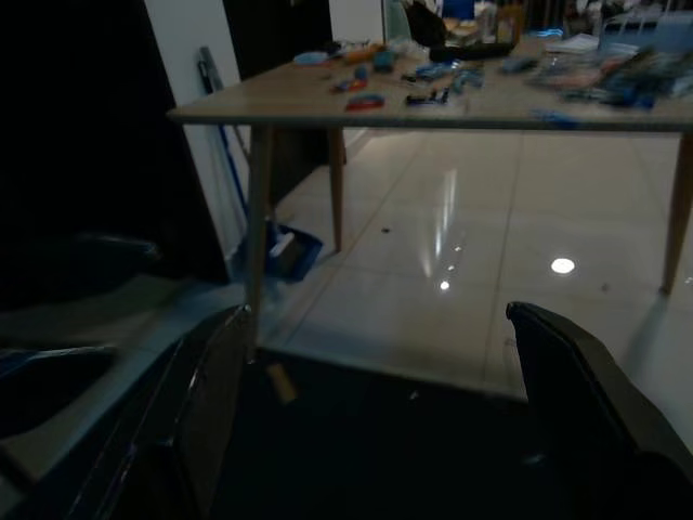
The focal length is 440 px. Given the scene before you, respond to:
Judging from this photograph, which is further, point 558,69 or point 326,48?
point 326,48

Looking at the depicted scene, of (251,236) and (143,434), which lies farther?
(251,236)

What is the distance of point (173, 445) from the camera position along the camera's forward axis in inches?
2.60

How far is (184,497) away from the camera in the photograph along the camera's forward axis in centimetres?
7.0

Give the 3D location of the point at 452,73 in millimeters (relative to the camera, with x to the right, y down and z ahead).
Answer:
(213, -367, 891)

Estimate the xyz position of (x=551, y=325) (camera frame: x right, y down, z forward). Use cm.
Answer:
(4.3, 1.5, 9.1)

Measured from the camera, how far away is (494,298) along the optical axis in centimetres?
130.4

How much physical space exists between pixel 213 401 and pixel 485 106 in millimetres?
698

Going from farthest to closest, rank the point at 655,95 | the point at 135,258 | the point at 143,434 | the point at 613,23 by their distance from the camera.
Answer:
the point at 613,23, the point at 655,95, the point at 135,258, the point at 143,434

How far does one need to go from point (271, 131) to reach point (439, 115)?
1.350 feet

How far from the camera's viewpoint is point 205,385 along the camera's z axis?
0.081m

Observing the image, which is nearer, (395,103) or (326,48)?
(395,103)

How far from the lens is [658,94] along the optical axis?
2.007ft

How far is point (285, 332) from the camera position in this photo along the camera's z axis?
1.303 metres

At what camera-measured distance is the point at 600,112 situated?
0.588 m

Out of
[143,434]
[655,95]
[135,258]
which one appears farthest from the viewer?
[655,95]

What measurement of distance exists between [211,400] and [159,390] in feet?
0.034

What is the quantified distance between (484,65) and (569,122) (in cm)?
39.6

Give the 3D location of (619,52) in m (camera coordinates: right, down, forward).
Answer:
(0.567, -0.419, 0.912)

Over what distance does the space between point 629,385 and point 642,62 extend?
2.545ft

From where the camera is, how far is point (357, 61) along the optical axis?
1094mm

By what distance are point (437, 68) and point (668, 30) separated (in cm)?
44.8

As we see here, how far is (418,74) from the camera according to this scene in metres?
0.899
